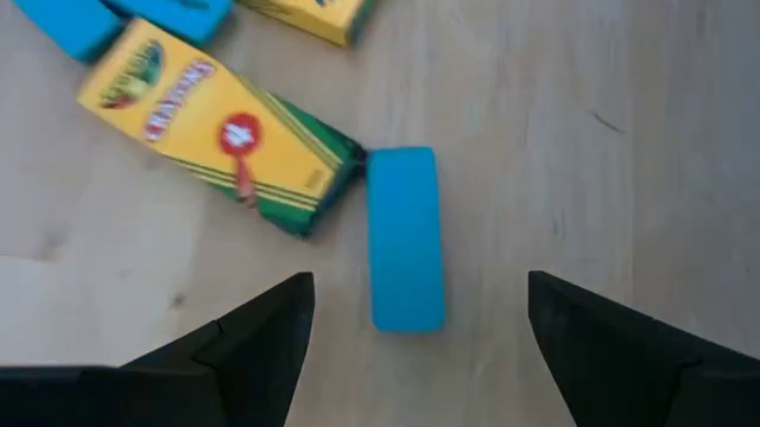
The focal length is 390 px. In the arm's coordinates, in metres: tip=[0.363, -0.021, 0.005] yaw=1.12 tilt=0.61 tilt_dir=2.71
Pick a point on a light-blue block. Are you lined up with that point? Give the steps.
Light-blue block: at (401, 182)
Spot straight below the gripper: (418, 284)
Error right in the image: about -0.004 m
Error up in the image: about 0.031 m
Image right, in the arm's axes = (cos(yaw), sin(yaw)) = (cos(1.12), sin(1.12)) = (0.436, 0.900)
Image up, in the arm's axes = (-sin(yaw), cos(yaw)) = (-0.900, 0.436)
Move = error right * image right + error up * image up = -0.004 * (0.436, 0.900) + 0.031 * (-0.900, 0.436) = (-0.030, 0.010) m
New position = tip + move = (0.363, -0.021) + (-0.030, 0.010) = (0.333, -0.011) m
Length of the move = sqrt((-0.030)^2 + 0.010^2) = 0.032 m
Lined up (within 0.02 m)? 0.032 >= 0.02, so no
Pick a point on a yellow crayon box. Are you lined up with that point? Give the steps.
Yellow crayon box: at (280, 161)
Spot straight below the gripper: (418, 284)
Error right in the image: about -0.041 m
Error up in the image: about 0.037 m
Image right, in the arm's axes = (cos(yaw), sin(yaw)) = (cos(1.12), sin(1.12)) = (0.436, 0.900)
Image up, in the arm's axes = (-sin(yaw), cos(yaw)) = (-0.900, 0.436)
Move = error right * image right + error up * image up = -0.041 * (0.436, 0.900) + 0.037 * (-0.900, 0.436) = (-0.051, -0.021) m
New position = tip + move = (0.363, -0.021) + (-0.051, -0.021) = (0.312, -0.042) m
Length of the move = sqrt((-0.051)^2 + (-0.021)^2) = 0.055 m
Lined up (within 0.02 m)? 0.055 >= 0.02, so no
